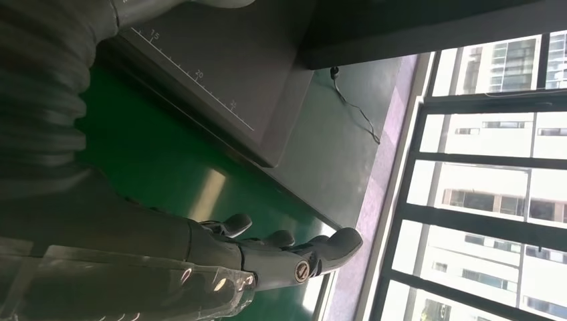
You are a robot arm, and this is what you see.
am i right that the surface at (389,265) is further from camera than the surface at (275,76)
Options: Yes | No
Yes
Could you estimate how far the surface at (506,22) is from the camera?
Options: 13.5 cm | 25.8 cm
25.8 cm
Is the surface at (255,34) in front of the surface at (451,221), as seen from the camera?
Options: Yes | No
Yes
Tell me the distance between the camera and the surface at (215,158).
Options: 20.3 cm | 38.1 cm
38.1 cm
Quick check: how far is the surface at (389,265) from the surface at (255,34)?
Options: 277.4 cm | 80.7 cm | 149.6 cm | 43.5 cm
277.4 cm
